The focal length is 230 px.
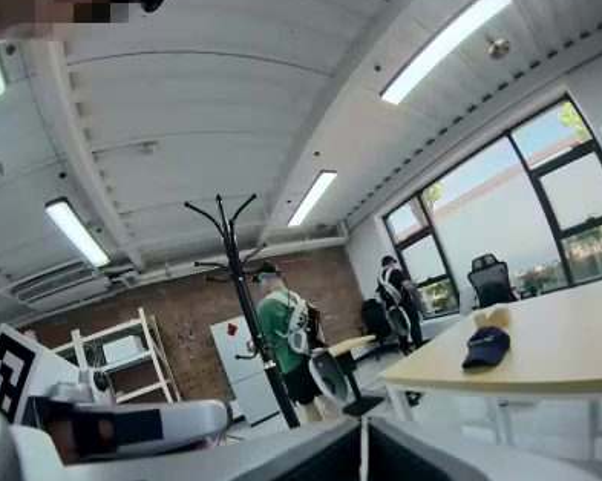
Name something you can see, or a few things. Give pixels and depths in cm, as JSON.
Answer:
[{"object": "cap", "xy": [487, 345], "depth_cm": 51.0}]

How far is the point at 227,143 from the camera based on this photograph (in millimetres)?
2250

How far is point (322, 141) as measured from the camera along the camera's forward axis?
2.589 m

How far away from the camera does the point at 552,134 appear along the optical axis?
1.761 metres

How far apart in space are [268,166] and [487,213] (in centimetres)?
290.9

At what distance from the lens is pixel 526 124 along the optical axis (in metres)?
2.030

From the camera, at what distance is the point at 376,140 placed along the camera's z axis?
2.739 meters

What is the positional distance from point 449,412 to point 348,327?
3.123 m

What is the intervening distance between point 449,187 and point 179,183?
11.621ft

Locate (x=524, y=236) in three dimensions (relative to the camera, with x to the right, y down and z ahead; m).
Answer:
(2.783, -0.240, 2.142)

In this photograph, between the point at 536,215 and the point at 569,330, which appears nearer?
the point at 569,330

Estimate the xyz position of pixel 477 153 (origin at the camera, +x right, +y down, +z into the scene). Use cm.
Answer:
(233.7, -138.1, 269.5)

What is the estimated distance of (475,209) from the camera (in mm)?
2777

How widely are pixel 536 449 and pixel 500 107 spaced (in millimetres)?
3337

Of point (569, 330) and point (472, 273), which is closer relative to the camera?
point (569, 330)

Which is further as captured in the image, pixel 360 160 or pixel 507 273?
pixel 360 160

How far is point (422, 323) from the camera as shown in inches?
136.59

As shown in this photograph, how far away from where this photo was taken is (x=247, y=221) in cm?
377.0
